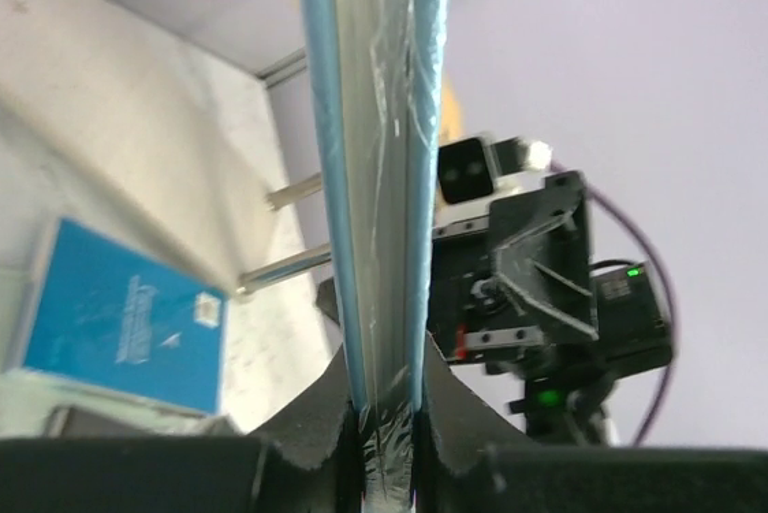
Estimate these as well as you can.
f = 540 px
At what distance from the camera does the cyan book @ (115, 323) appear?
It's roughly 20.2 inches from the lens.
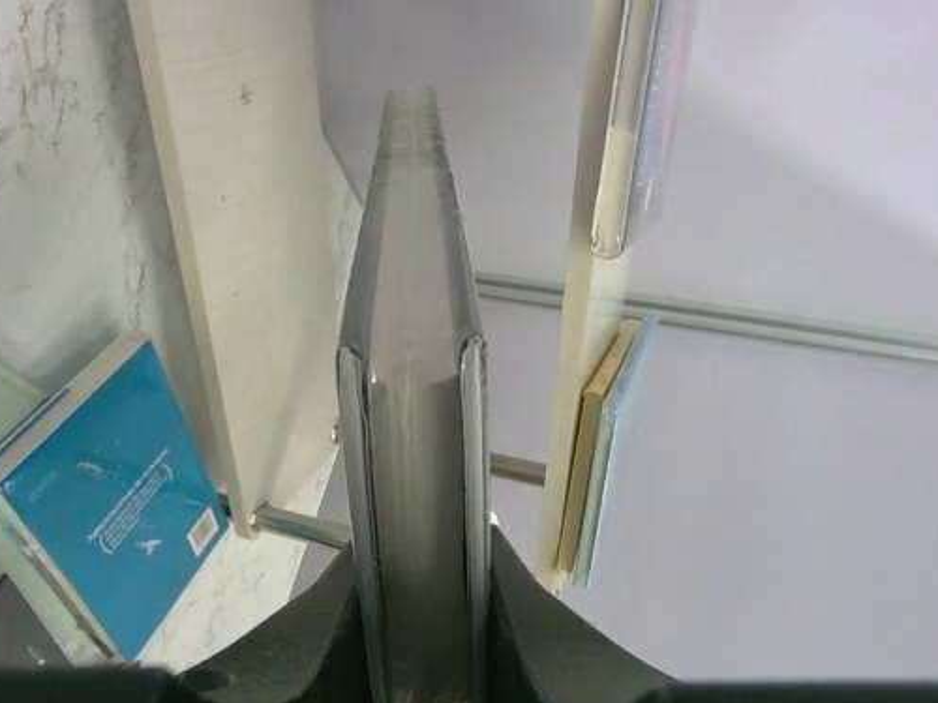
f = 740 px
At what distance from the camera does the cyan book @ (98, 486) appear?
It's roughly 20.0 inches from the lens.
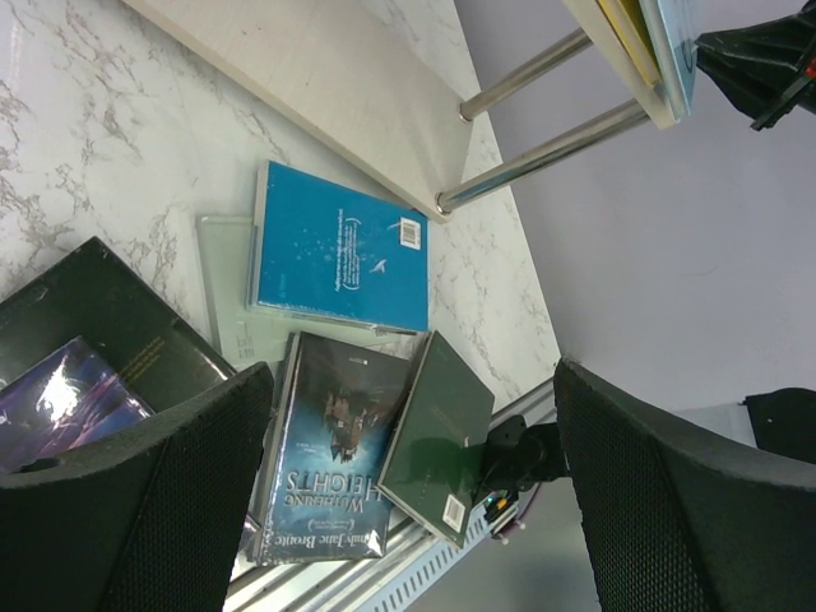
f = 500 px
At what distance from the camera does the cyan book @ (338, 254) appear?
It's roughly 21.1 inches from the lens.
